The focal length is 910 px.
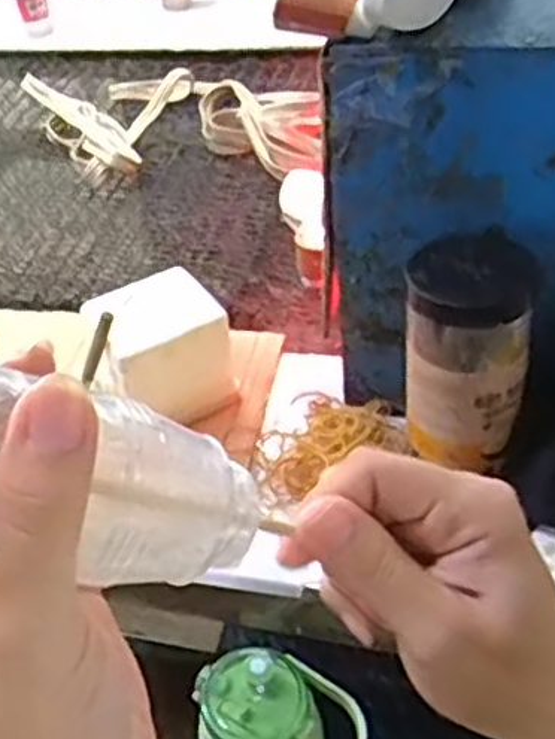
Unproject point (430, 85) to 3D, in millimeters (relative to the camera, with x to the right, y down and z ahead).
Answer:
(105, -199, 638)

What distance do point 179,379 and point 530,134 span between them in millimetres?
367

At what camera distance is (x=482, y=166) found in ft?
2.23

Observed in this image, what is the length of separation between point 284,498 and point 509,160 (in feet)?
1.08

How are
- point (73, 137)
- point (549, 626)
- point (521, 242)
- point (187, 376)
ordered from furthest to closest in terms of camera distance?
point (73, 137) > point (187, 376) > point (521, 242) > point (549, 626)

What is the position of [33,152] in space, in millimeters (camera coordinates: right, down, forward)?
(-395, -352, 1431)

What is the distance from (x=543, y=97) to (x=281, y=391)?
38.2 centimetres

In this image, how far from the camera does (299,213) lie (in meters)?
1.11

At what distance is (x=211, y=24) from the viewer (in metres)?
1.79

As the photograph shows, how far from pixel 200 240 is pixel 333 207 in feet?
1.45

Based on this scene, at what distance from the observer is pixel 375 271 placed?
0.76m

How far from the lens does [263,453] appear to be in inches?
33.01

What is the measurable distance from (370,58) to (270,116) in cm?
65.3

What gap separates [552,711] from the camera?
0.29 m

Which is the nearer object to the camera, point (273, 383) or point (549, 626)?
point (549, 626)

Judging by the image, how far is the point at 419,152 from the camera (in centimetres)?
67.7

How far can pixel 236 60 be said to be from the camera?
1510 mm

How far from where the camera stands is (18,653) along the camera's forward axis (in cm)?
18.5

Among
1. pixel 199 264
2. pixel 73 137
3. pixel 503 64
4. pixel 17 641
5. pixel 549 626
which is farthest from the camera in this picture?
pixel 73 137

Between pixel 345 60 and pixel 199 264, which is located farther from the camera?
pixel 199 264

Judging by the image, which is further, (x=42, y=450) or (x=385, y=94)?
(x=385, y=94)

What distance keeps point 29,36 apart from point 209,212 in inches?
28.10

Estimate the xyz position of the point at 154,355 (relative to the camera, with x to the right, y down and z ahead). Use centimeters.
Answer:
(-11.1, -1.3, 80.4)
